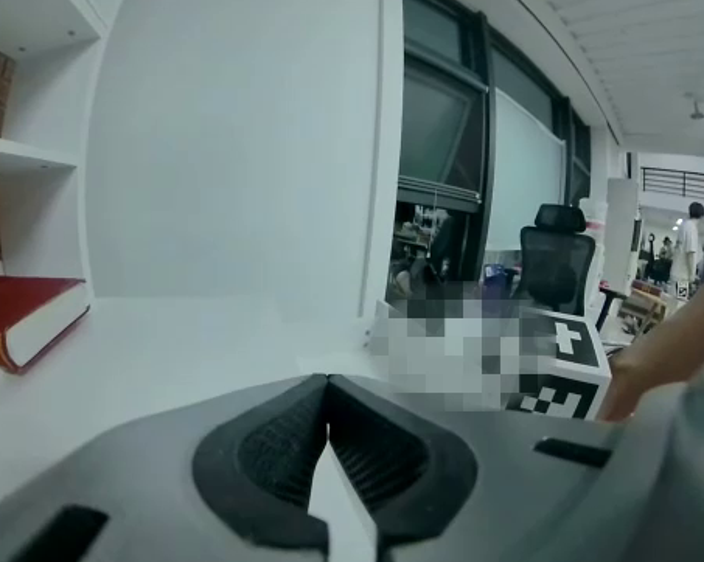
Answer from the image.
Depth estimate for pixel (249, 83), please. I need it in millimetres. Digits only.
521
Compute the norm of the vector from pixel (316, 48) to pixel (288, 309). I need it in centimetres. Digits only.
91.2
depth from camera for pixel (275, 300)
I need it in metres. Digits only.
0.767
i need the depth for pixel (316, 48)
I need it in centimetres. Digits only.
56.2
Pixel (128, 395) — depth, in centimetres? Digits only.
15.6
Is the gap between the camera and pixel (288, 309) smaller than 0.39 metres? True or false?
False
